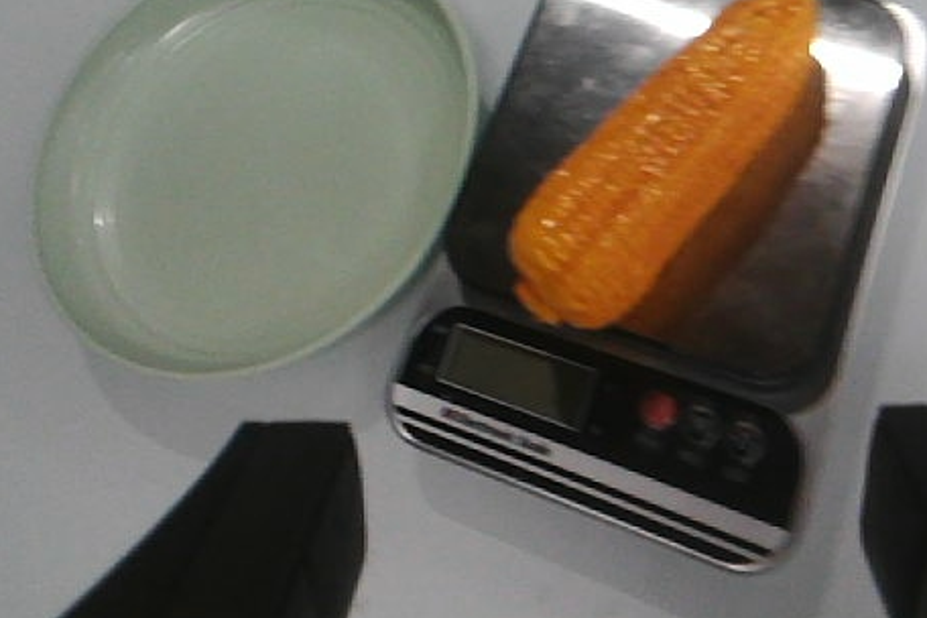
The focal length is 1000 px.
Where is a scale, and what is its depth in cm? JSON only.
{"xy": [665, 436], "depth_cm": 31.9}
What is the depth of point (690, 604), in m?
0.320
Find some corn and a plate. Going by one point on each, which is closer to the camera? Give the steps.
Corn: at (633, 226), depth ~ 29.5 cm
Plate: at (259, 145), depth ~ 42.6 cm
Compare the depths: 29.5 < 42.6
Closer to the camera: corn
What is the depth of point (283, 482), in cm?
9.8
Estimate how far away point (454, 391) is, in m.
0.344
